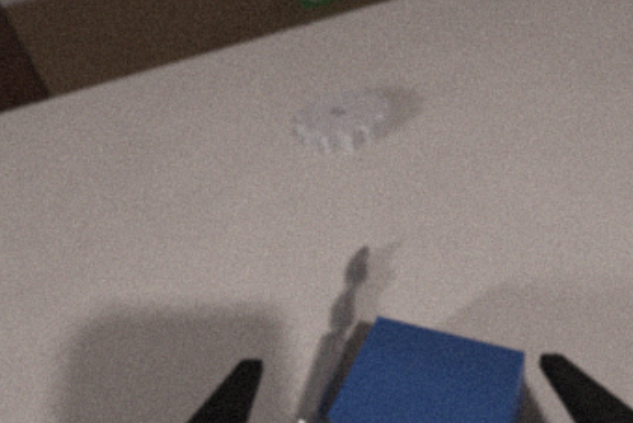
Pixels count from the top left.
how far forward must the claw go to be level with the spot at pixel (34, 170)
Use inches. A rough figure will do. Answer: approx. 8 in
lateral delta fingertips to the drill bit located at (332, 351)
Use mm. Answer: 20 mm to the left
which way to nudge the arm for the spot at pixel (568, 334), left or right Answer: right
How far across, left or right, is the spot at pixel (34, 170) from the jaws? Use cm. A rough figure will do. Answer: 21 cm to the left
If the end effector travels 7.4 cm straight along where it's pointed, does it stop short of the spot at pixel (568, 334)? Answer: nope
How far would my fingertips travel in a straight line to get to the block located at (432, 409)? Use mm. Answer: approx. 15 mm
